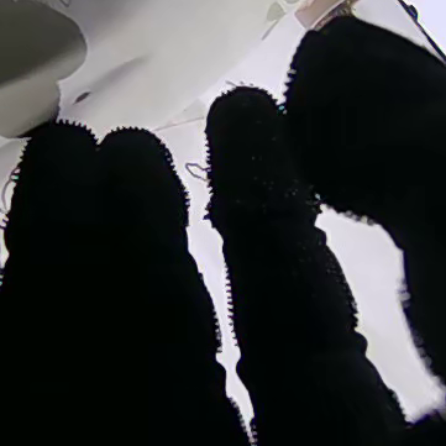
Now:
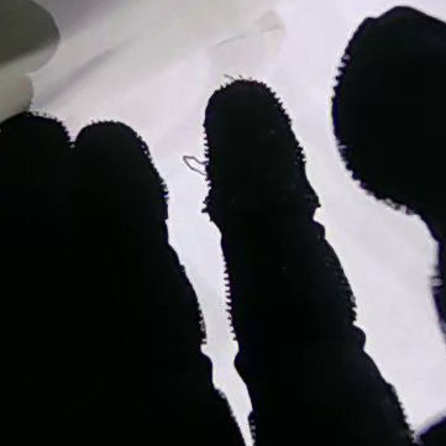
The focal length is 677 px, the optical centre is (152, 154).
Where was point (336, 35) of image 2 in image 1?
hidden
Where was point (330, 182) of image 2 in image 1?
hidden
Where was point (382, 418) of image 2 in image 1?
on the gripper
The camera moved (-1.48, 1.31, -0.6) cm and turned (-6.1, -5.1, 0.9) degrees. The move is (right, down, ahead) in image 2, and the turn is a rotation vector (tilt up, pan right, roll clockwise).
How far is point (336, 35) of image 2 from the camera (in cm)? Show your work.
In image 1: hidden, so can't triangulate
Depth ≈ 79.4 cm
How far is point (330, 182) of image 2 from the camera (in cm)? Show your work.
In image 1: hidden, so can't triangulate
Depth ≈ 68.6 cm
